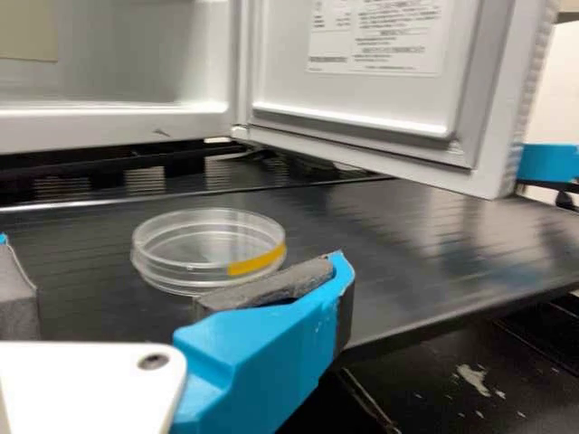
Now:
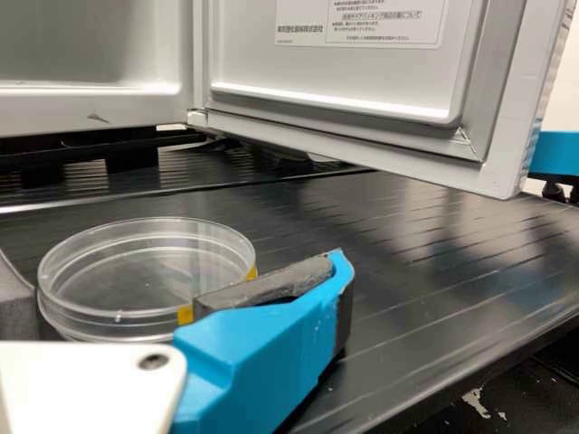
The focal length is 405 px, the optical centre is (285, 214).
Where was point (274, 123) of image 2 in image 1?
[305, 136]
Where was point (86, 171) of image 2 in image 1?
[147, 175]
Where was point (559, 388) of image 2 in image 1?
[560, 376]
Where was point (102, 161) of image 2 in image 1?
[161, 168]
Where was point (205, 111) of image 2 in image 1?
[247, 126]
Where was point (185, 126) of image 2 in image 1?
[230, 139]
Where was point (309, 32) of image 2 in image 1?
[335, 62]
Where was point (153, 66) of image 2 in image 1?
[204, 88]
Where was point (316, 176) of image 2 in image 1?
[342, 182]
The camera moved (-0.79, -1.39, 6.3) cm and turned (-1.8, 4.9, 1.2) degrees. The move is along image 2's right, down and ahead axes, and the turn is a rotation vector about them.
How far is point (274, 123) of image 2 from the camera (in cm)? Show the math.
Match in image 1: (305, 136)
Lens distortion: small
Without the rotation = (305, 136) rotated by (1.8, -4.9, -1.2) degrees = (269, 123)
Disparity in x = 269 - 274 = -5 px, too small to triangulate
Depth by eye ≈ 36.3 cm
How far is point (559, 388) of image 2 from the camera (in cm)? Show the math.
Match in image 1: (560, 376)
Lens distortion: small
Without the rotation = (560, 376) rotated by (1.8, -4.9, -1.2) degrees = (512, 348)
Disparity in x = 512 - 559 = -47 px
Pixels from centre = 512 - 285 = 227 px
Depth = (focal length * move right - pixels from centre * move ahead) / disparity = (405 * (-0.79) - 227 * 6.3) / (-47) = (-319.95 - 1430.1) / (-47) = -1750.05 / (-47) = 37.2 cm
